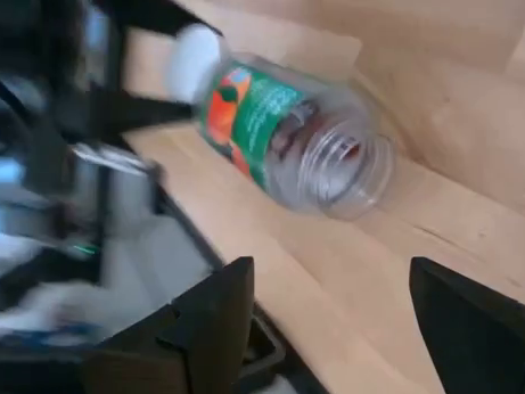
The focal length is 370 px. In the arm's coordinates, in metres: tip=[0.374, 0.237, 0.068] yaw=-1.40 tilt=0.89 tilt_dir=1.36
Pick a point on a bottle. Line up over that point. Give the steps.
Bottle: at (293, 120)
Spot straight below the gripper: (460, 242)
Offset right in the picture ≈ -0.051 m
Offset up in the picture ≈ 0.053 m
Picture right, in the arm's axes = (cos(yaw), sin(yaw)) = (cos(-1.40), sin(-1.40)) = (0.170, -0.985)
Picture up, in the arm's axes = (-sin(yaw), cos(yaw)) = (0.985, 0.170)
Move = offset right * picture right + offset up * picture up = -0.051 * (0.170, -0.985) + 0.053 * (0.985, 0.170) = (0.044, 0.059) m
Goal = tip + move = (0.374, 0.237) + (0.044, 0.059) = (0.418, 0.296) m
Distance to move = sqrt(0.044^2 + 0.059^2) = 0.074 m
Lined up already (within 0.02 m)? 0.074 >= 0.02, so no
